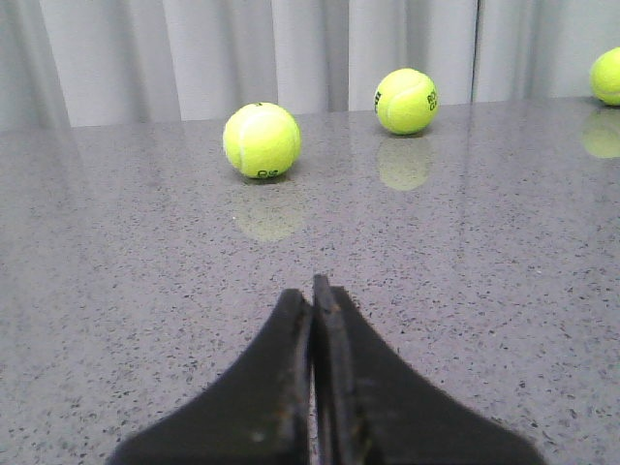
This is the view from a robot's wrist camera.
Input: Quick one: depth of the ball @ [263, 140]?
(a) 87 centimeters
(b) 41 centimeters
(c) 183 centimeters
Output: (b) 41 centimeters
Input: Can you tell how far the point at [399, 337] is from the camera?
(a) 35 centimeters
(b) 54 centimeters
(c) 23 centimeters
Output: (c) 23 centimeters
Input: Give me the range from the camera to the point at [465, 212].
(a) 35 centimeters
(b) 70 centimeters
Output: (a) 35 centimeters
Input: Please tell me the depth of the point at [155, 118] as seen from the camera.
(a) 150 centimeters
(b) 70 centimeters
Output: (b) 70 centimeters
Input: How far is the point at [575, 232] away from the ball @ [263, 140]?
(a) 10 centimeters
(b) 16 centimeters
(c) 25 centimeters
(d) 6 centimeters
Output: (c) 25 centimeters
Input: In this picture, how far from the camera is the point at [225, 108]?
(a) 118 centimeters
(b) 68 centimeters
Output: (b) 68 centimeters
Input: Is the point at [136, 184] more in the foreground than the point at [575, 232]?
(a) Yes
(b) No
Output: (b) No
